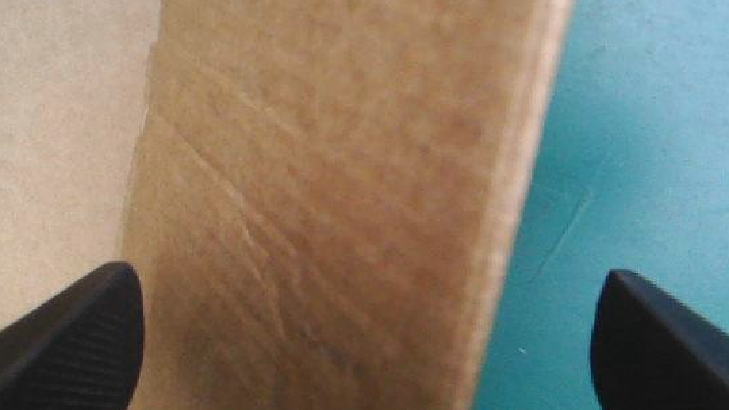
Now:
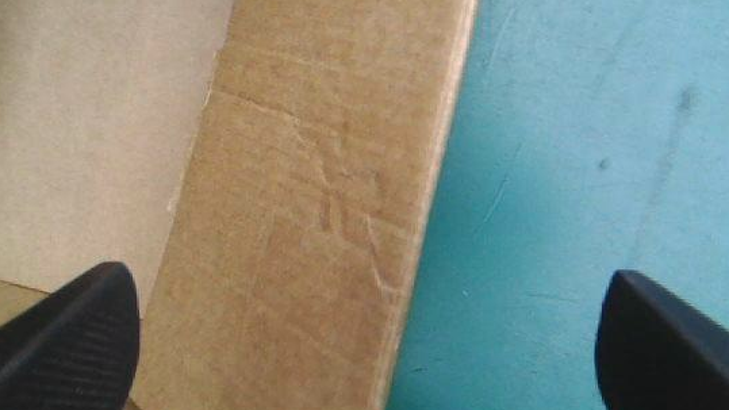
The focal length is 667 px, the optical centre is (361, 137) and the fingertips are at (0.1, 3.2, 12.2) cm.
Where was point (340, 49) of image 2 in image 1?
[294, 93]
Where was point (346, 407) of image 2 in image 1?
out of view
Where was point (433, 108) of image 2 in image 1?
[457, 280]
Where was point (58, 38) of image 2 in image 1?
out of view
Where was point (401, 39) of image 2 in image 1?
[392, 105]
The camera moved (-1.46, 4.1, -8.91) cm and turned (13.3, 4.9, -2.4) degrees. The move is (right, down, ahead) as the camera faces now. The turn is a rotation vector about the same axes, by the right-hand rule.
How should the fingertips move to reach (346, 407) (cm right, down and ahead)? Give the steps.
Same point in image 1: out of view, so can't triangulate
Estimated depth ≈ 15.4 cm
Right of the camera = (x - centre x) · depth / focal length = (346 - 361) · 15.4 / 667 = -0.3 cm
Down from the camera = (y - centre y) · depth / focal length = (407 - 137) · 15.4 / 667 = 6.2 cm
From the fingertips = (right, down, depth) - fingertips = (-0.3, 6.2, 15.4) - (0.1, 3.2, 12.2) = (-0.4, 3.0, 3.2) cm
Would closing now pinch that exact spot? no
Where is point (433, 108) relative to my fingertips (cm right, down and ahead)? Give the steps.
Same point in image 1: (457, 280)
Lens distortion: small
Without the rotation = (457, 280) rotated by (-13.3, -4.9, 2.4) degrees = (395, 455)
Parallax in y = 455 - 108 = 347 px
Pixels from centre = 455 - 137 = 318 px
Depth = (focal length · move down - pixels from centre · move ahead) / parallax = (667 · 4.1 - 318 · (-8.91)) / 347 = (2734.7 - (-2833.38)) / 347 = 5568.08 / 347 = 16.0 cm
Right of the camera = (x - centre x) · depth / focal length = (433 - 361) · 16.0 / 667 = 1.7 cm
Down from the camera = (y - centre y) · depth / focal length = (108 - 137) · 16.0 / 667 = -0.7 cm
From the fingertips = (right, down, depth) - fingertips = (1.7, -0.7, 16.0) - (0.1, 3.2, 12.2) = (1.6, -3.9, 3.8) cm
Would closing now pinch that exact spot? no
